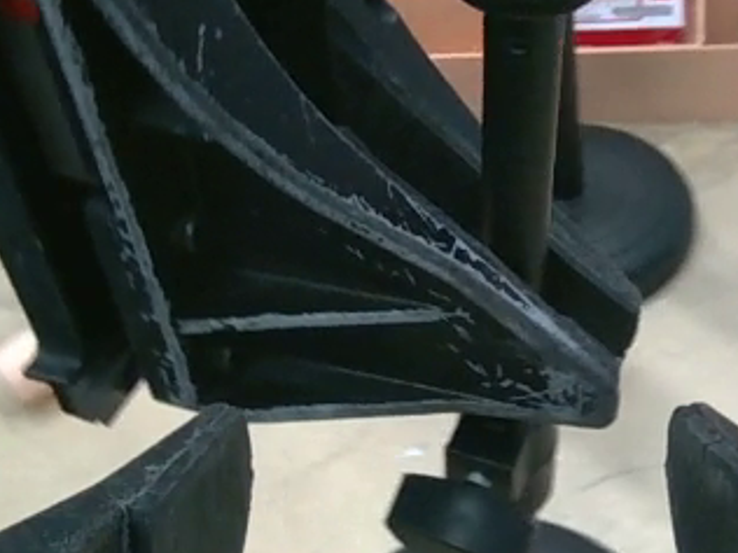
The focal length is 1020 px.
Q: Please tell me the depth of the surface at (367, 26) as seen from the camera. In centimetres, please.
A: About 18 cm from the camera.
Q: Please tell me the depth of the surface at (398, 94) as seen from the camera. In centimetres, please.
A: About 18 cm from the camera.
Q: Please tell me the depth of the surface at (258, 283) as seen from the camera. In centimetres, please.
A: About 18 cm from the camera.
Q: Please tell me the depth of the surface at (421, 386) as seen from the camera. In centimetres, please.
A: About 19 cm from the camera.
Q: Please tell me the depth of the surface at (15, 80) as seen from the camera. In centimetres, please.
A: About 16 cm from the camera.
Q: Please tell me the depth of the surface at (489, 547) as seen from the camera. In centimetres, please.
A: About 19 cm from the camera.
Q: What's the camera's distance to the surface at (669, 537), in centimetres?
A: Close to 34 cm.
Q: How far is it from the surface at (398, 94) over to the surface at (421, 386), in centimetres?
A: The distance is about 5 cm.
